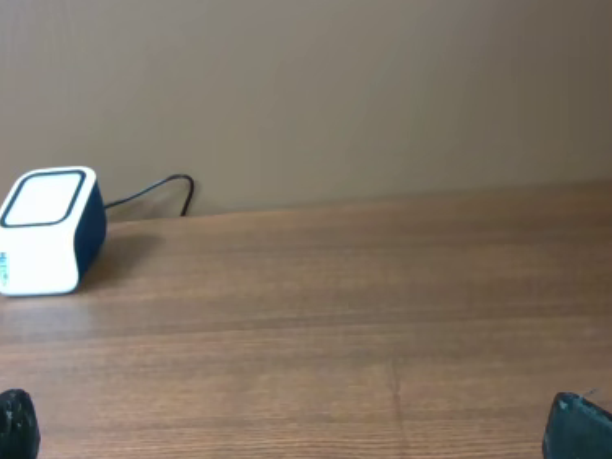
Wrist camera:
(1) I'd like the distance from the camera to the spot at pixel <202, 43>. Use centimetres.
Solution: 55.4 cm
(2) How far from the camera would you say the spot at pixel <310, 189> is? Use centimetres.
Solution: 62.9 cm
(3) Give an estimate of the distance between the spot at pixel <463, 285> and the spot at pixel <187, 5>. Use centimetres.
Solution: 38.8 cm
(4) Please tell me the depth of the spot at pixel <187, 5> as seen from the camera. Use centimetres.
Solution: 53.8 cm
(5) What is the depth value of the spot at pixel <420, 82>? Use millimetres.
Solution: 579 mm
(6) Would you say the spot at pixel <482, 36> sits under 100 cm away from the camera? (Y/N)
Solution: Y
